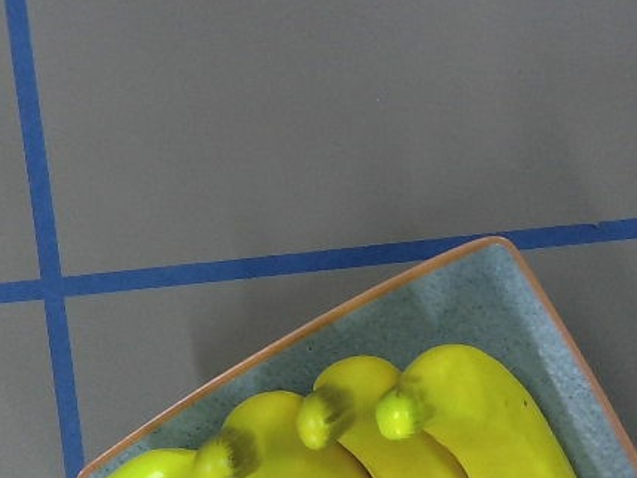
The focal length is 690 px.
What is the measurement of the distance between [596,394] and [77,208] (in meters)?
0.254

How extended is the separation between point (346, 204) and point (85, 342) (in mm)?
148

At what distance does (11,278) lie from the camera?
33.9 cm

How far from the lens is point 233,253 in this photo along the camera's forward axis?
34.3cm

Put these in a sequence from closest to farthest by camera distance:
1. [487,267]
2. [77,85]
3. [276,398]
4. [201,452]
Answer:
[201,452] < [276,398] < [487,267] < [77,85]

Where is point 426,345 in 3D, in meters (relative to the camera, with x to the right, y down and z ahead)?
(0.047, 0.047, 0.301)

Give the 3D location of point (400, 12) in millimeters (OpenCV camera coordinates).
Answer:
(40, -111, 342)

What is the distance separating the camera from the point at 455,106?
0.345m

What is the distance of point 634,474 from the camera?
0.295 meters

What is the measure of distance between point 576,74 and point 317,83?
0.423 ft

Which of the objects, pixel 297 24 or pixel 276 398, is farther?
pixel 297 24

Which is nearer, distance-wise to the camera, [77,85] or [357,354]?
[357,354]

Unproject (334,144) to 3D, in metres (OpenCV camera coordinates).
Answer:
(0.008, -0.047, 0.343)

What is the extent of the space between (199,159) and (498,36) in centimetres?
15.9

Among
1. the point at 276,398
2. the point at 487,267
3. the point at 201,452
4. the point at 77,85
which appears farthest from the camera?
the point at 77,85

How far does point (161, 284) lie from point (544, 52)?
0.222 metres

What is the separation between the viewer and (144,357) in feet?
1.125

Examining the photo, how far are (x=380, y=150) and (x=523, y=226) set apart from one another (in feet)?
0.266

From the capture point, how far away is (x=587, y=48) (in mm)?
346

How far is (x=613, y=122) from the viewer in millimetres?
348

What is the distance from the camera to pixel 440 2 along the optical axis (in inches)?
13.49

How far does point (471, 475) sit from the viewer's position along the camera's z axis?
0.943ft

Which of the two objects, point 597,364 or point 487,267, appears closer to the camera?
point 487,267
